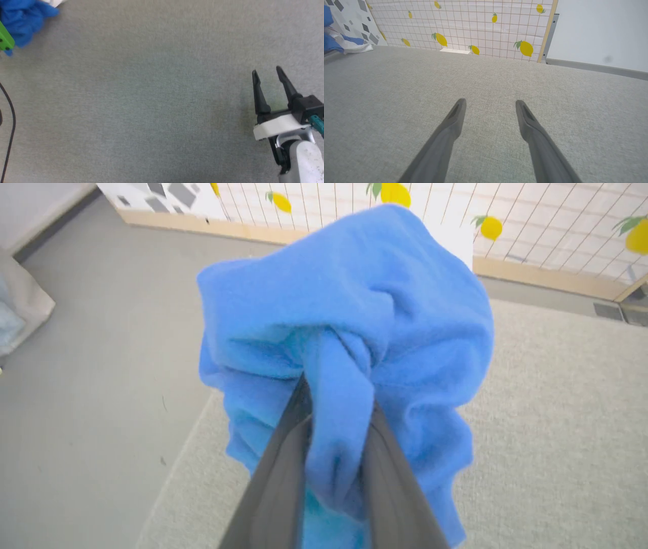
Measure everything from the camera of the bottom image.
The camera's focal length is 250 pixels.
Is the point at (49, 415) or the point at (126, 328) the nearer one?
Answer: The point at (49, 415).
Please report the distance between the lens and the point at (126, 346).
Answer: 64.1 cm.
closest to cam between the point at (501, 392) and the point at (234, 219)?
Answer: The point at (501, 392).
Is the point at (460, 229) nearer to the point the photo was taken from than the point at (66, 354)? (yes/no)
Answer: Yes.
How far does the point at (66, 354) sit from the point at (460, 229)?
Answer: 106.2 cm.
